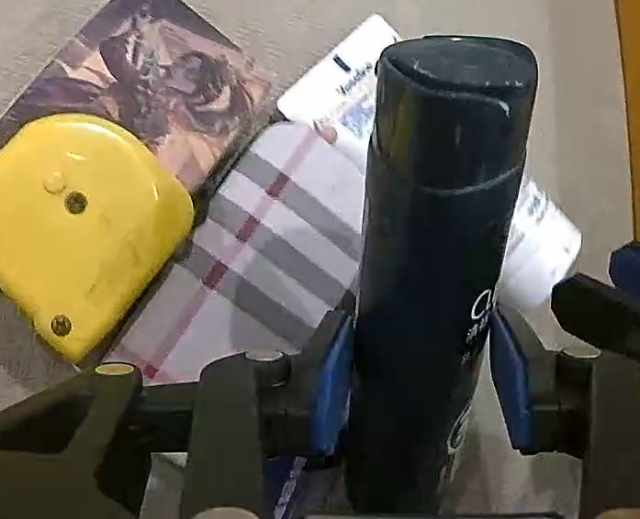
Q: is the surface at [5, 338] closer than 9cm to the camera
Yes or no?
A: no
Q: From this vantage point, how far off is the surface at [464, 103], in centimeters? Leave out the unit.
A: 9.5
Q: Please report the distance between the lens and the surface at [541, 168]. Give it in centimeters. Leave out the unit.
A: 26.9
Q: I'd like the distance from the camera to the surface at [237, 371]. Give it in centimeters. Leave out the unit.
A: 10.1
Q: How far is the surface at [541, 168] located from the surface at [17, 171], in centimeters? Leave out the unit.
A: 20.0
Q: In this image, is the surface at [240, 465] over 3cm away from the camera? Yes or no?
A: yes
